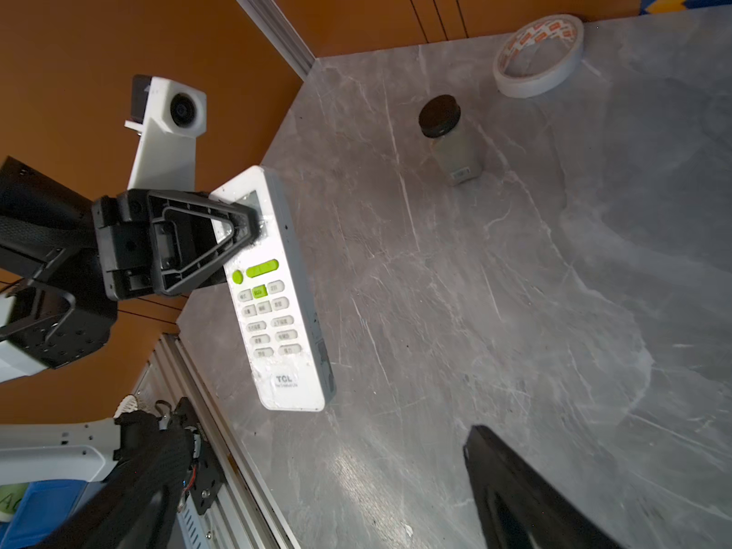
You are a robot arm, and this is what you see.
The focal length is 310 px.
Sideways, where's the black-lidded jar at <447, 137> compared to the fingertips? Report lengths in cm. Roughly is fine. The lateral shift required before the jaws line up with the black-lidded jar at <447, 137> is 14 cm right.
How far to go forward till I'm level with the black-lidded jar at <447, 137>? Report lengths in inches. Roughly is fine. To be level with the black-lidded jar at <447, 137>, the gripper must still advance 12 in.
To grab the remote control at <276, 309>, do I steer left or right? To bring the tool in line with the remote control at <276, 309>, nudge it left.
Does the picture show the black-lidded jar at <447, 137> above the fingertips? Yes.
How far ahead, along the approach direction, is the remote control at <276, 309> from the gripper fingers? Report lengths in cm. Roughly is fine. The gripper's remaining advance to be level with the remote control at <276, 309> is 9 cm.
